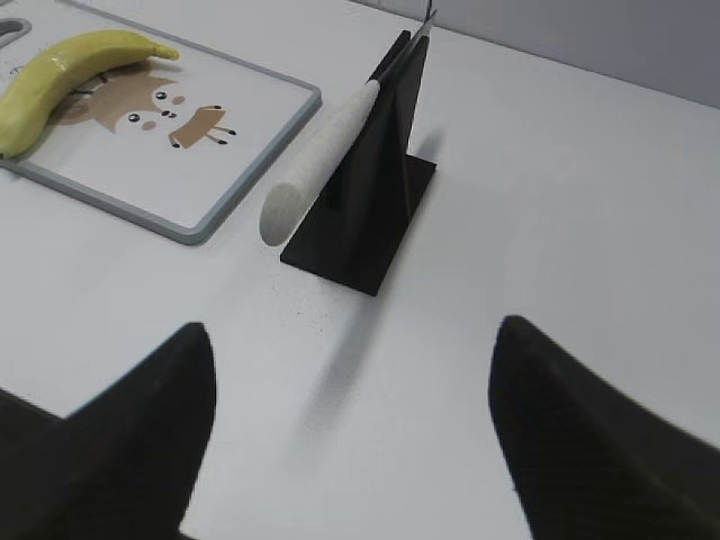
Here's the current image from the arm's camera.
Tell the distance of the fingers tips to the black stand located at column 366, row 203. -> 0.281 metres
